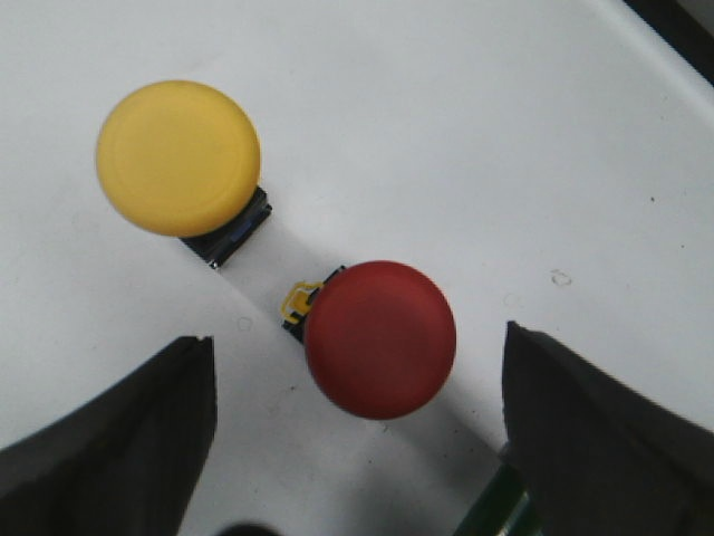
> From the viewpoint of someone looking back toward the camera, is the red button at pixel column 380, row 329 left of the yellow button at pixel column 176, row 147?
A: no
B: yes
B
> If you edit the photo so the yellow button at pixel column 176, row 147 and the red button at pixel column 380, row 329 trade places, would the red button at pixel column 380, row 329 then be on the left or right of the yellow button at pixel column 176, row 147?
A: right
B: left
B
